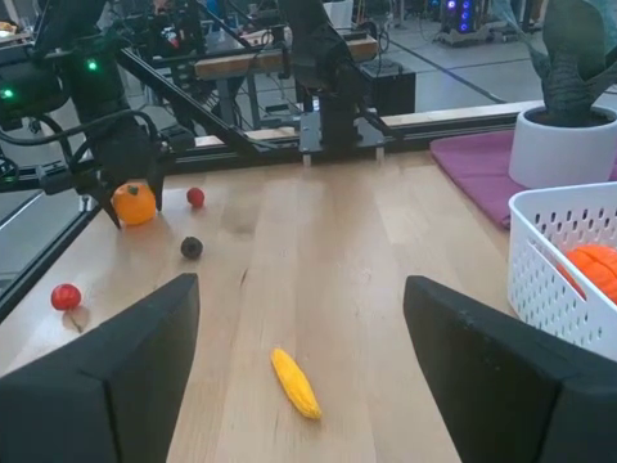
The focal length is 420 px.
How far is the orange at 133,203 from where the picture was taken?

0.494 metres.

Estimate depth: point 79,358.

Approximately 0.058 metres.

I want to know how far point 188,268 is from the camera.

Looks like 0.431 metres.

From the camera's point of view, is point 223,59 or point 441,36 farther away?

Point 441,36 sits farther back.

